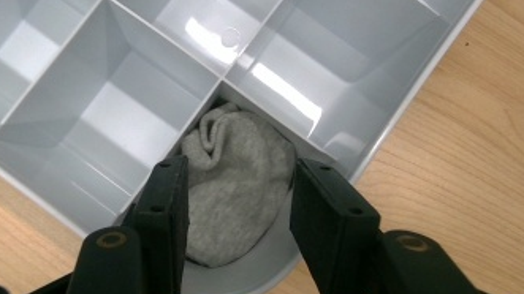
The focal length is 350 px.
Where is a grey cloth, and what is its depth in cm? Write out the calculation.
Location: (239, 154)
Edge pixels: (236, 107), (243, 254)
Span in pixels = √((243 - 236)² + (254 - 107)²) = 147 px
Actual span ≈ 6.8 cm
Depth = focal length · actual span / span in pixels = 350 · 6.8 / 147 = 16.2 cm
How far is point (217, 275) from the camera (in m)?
0.143
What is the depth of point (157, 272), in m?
0.075
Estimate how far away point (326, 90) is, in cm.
20.3
